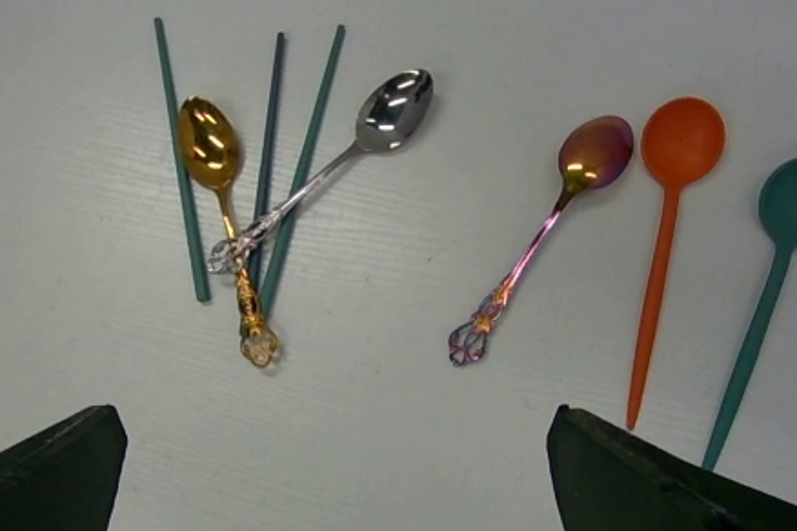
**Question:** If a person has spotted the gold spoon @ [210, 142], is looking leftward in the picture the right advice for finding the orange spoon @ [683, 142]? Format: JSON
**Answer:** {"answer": "no"}

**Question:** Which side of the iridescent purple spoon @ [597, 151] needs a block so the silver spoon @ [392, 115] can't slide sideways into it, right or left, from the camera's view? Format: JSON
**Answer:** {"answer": "left"}

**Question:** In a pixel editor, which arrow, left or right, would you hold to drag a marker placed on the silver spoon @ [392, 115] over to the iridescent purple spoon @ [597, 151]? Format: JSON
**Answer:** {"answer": "right"}

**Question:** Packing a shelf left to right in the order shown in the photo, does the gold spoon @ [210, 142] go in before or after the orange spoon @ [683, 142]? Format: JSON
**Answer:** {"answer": "before"}

